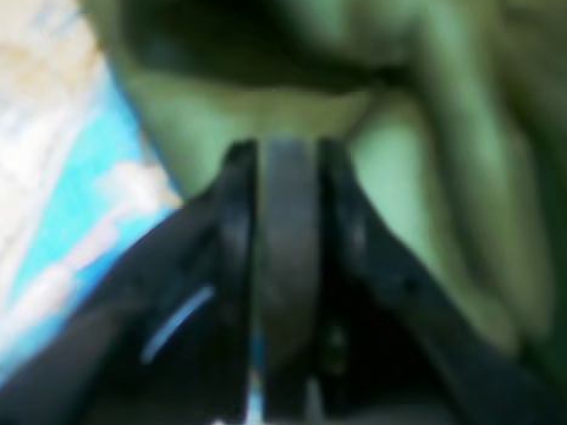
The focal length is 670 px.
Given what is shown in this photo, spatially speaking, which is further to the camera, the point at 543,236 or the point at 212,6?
the point at 543,236

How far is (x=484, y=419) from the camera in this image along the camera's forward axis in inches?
2.59

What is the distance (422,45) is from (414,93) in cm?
1.5

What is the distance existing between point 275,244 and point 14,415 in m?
0.043

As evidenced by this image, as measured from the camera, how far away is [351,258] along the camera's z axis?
0.091 meters

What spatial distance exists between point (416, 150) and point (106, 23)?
0.104 meters

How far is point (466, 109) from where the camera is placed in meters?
0.219

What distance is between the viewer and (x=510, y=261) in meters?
0.222

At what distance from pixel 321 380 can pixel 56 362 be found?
1.62 inches

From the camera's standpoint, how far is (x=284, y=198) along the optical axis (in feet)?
0.330

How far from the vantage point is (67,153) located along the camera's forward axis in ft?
0.555

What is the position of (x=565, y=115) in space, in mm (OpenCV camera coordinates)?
(94, -32, 223)

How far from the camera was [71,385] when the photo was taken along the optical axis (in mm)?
70

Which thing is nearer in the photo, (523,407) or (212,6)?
(523,407)

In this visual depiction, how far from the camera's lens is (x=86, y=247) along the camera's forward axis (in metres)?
0.169

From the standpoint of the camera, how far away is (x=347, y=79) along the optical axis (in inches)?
8.32

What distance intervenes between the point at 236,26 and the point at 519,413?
0.488 feet

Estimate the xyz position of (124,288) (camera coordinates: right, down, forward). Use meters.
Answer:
(-0.020, 0.010, 0.085)

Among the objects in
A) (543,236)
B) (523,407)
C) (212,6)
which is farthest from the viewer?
(543,236)

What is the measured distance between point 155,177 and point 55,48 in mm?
41

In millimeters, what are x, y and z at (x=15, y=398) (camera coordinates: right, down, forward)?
(-28, 19, 68)

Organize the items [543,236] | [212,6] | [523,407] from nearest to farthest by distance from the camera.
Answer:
[523,407] → [212,6] → [543,236]
